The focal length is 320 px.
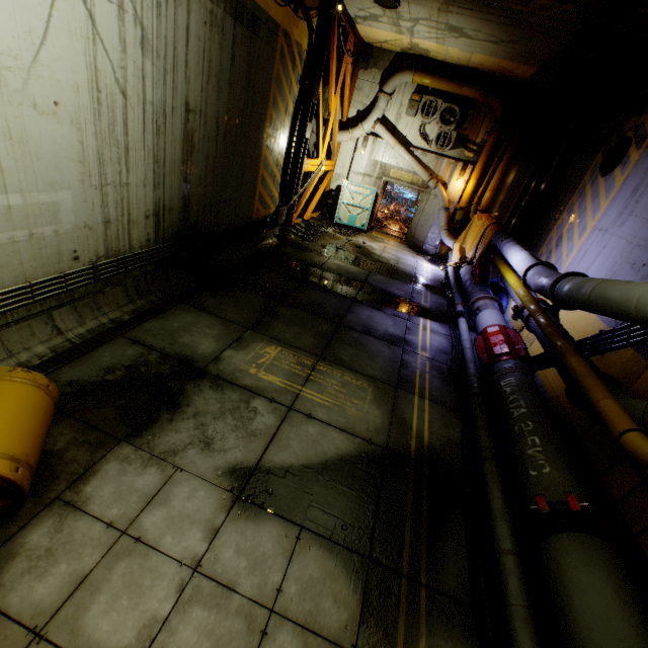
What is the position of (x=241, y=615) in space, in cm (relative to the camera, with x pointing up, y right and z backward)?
(-241, -68, -269)

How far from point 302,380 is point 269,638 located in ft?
10.6

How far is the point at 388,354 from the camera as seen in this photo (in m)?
6.79

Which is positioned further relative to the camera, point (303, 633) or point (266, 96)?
point (266, 96)

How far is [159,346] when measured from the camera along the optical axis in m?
5.21

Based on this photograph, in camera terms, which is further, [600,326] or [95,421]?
[600,326]

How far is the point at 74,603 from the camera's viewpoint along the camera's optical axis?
98.3 inches

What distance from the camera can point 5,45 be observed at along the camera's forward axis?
3207mm

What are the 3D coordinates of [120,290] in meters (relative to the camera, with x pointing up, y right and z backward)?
(0.60, -3.59, -5.73)

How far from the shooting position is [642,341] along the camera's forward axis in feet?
15.6

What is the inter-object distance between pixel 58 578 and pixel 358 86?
1737 cm

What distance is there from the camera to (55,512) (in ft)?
9.72

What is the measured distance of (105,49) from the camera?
409cm

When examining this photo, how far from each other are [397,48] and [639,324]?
14.3m

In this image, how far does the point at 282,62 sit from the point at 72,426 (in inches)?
354

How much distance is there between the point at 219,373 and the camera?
5051 millimetres

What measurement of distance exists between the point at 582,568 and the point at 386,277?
885cm

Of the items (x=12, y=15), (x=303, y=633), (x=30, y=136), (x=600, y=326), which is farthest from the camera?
(x=600, y=326)

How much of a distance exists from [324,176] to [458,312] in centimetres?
1056

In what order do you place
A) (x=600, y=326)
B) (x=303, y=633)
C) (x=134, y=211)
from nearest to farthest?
(x=303, y=633)
(x=134, y=211)
(x=600, y=326)

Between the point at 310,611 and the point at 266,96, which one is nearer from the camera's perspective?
the point at 310,611

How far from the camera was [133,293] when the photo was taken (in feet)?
19.6

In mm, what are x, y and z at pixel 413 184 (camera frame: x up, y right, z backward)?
(6590, 4241, -15336)
